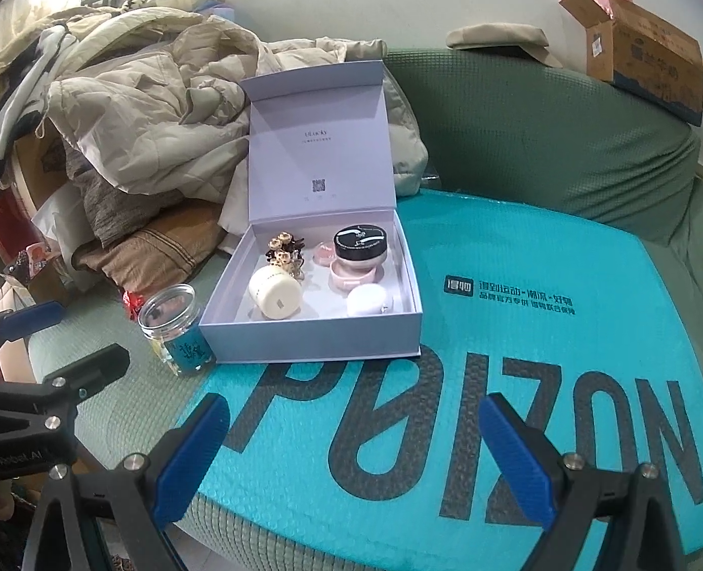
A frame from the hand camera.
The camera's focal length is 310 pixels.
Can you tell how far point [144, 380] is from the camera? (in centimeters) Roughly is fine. about 32 cm
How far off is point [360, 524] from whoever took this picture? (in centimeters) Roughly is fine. about 19 cm
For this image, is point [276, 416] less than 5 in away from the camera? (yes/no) no
